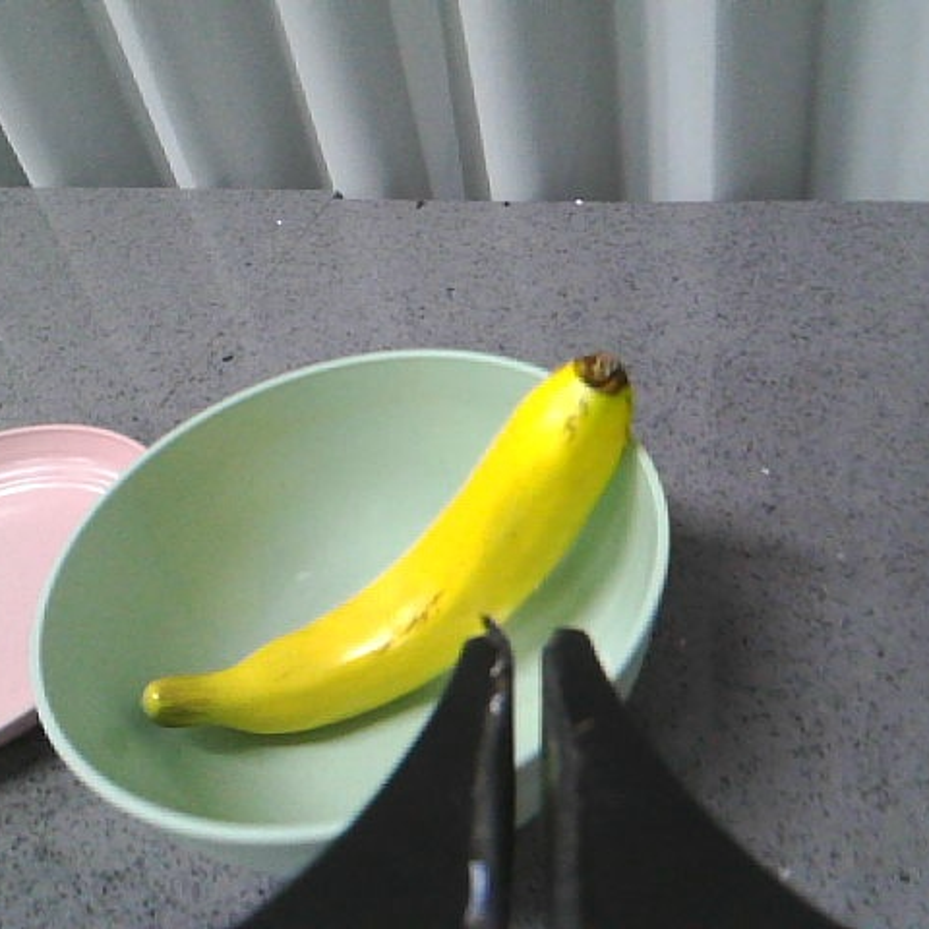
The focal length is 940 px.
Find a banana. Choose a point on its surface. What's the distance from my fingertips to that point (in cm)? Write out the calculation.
Where the fingertips would meet: at (514, 701), depth ≈ 11.7 cm
Banana: at (508, 527), depth ≈ 31.4 cm
Ahead = object depth − fingertip depth = 31.4 − 11.7 = 19.7 cm
Right of the fingertips ≈ -0.1 cm
Down from the fingertips ≈ -0.4 cm
Distance = √(ahead² + right² + down²) = √(19.7² + (-0.1)² + (-0.4)²) = 19.7 cm
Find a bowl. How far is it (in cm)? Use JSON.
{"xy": [289, 492], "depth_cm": 38.2}
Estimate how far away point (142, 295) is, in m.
0.64
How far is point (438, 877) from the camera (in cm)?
6.7
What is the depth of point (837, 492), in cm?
41.3
